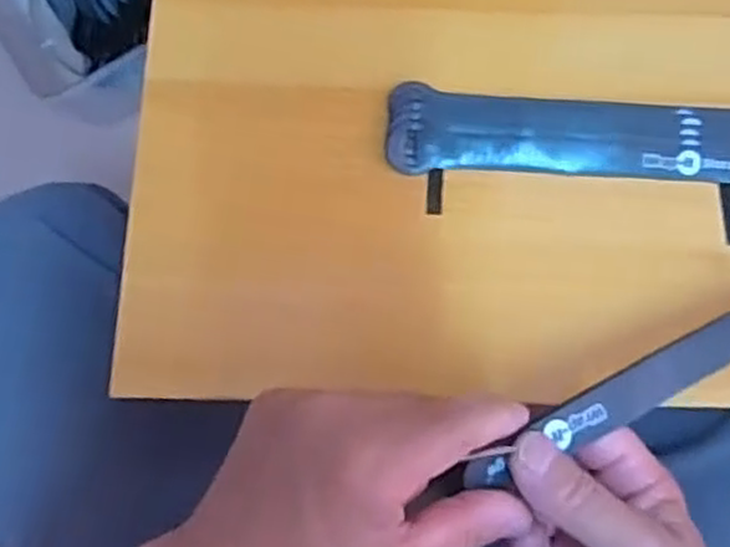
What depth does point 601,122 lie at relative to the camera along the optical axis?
0.44 metres

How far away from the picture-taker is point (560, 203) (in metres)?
0.45

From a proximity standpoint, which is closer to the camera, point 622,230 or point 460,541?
point 460,541

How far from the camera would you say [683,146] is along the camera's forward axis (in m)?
0.43

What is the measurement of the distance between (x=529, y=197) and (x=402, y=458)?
0.653ft

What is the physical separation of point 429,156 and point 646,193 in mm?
118

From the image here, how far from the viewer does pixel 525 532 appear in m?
0.34

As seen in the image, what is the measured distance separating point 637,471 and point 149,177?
275 mm

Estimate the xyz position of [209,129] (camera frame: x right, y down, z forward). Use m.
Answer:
(-0.079, -0.075, 0.440)

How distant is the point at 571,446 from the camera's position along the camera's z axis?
0.35 meters

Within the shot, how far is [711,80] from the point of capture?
43.9 cm

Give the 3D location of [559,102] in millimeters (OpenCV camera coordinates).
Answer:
(105, -92, 444)

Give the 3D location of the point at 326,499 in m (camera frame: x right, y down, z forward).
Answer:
(-0.012, 0.075, 0.288)

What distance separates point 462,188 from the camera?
44.3cm

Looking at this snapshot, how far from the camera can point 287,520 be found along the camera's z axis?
29.2 cm

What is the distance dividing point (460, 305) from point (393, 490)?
0.539ft

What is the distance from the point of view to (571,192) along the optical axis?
44.5cm

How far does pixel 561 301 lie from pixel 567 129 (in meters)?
0.09

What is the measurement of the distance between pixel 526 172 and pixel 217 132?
164mm
